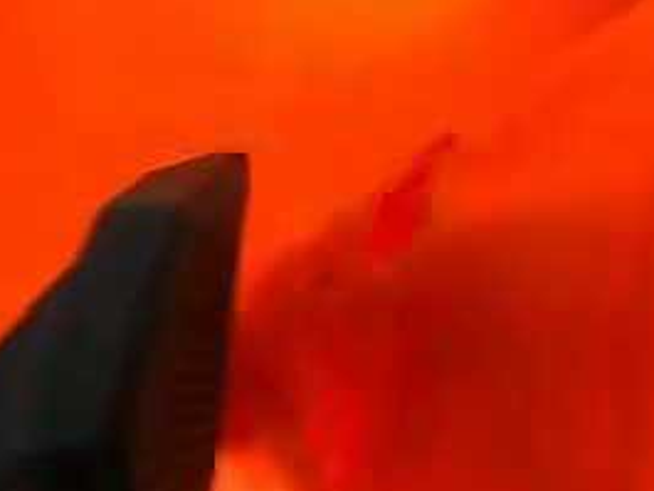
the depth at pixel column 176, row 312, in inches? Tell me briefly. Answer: The depth of pixel column 176, row 312 is 2.9 in.
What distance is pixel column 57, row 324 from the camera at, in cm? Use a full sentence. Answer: The estimated depth of pixel column 57, row 324 from the camera is 7.2 cm.
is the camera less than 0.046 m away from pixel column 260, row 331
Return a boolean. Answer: false
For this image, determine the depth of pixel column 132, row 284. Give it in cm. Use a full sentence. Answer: The camera is separated from pixel column 132, row 284 by 7.4 cm.
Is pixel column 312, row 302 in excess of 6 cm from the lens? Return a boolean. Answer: true
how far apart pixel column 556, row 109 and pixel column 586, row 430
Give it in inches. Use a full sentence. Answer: The vector from pixel column 556, row 109 to pixel column 586, row 430 has a length of 1.3 in.
